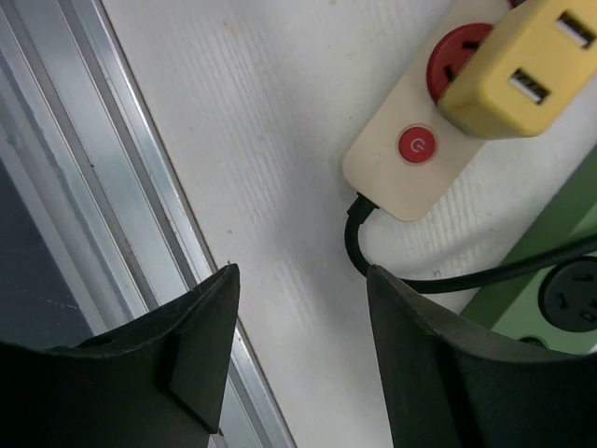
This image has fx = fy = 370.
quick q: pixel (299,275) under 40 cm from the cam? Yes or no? Yes
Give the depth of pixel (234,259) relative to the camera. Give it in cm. About 20.7 cm
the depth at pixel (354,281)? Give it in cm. About 20.3 cm
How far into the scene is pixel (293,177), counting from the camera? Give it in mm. About 193 mm
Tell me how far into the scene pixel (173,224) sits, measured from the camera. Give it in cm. About 20.1 cm
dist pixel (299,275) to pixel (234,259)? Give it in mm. About 38 mm
